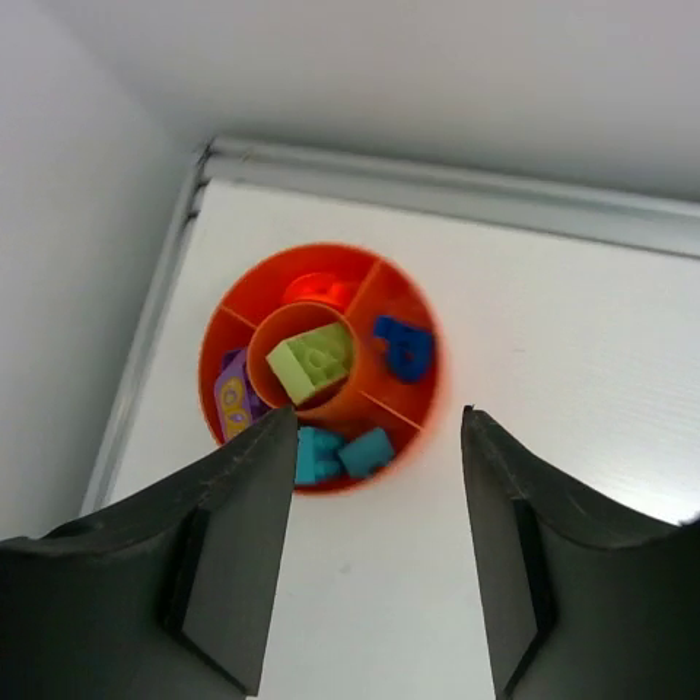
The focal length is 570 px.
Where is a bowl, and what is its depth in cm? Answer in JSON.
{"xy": [423, 409], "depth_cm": 33.4}
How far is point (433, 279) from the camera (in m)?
0.43
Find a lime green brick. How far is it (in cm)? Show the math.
Pixel: (308, 362)
Endpoints: (278, 378), (351, 350)
Size in the image = √((351 - 278)² + (378 - 350)²) = 78 px
Real size ≈ 4.6 cm
Depth = focal length × real size / size in the image = 570 × 4.6 / 78 = 33.6 cm
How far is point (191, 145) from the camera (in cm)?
55.0
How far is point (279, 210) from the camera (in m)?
0.46
